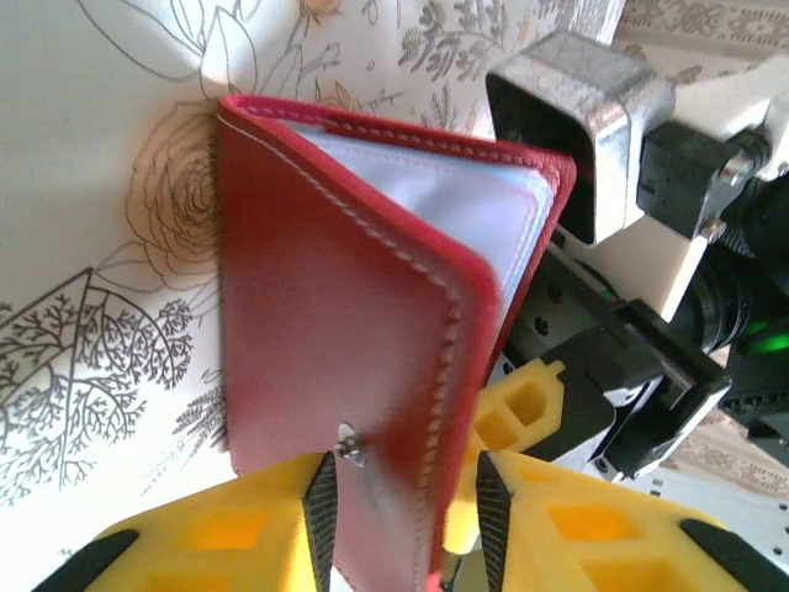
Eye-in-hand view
[request] how far is the flower-printed table cover seen at (114,395) in front of gripper along the direction its pointing
[reply] 1.1 cm.
[request] To get the tool pointing straight at the flower-printed table cover seen at (114,395), which way do I go and by how much?
[reply] Left 6.1 cm / up 1.0 cm.
[request] In gripper terms, how much left/right and up/down until the tool tip points at the red card holder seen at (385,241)?
[reply] Left 0.4 cm / up 4.7 cm.
